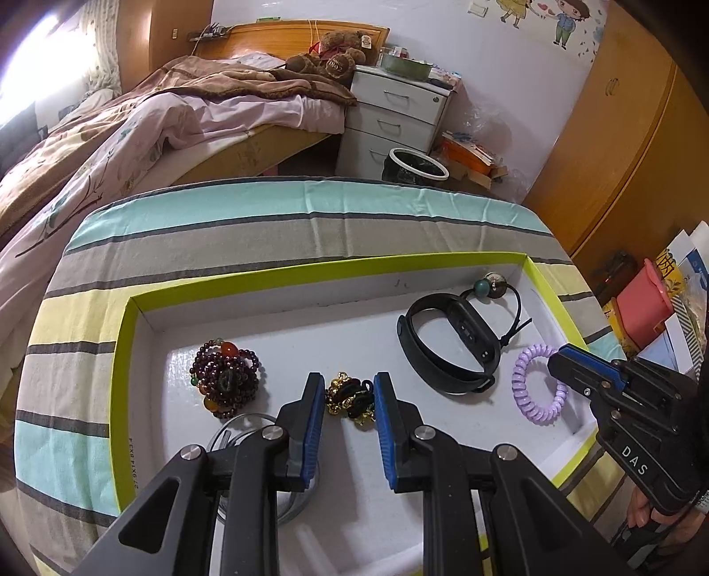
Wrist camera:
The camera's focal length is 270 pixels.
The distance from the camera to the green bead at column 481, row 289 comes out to 0.19 m.
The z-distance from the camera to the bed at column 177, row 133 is 0.43 m.
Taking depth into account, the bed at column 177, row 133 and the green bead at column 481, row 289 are 0.68 m apart.
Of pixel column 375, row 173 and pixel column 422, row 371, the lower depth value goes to pixel column 422, row 371.
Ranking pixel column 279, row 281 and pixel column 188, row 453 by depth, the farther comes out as pixel column 279, row 281.
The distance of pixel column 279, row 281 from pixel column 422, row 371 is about 0.09 m.
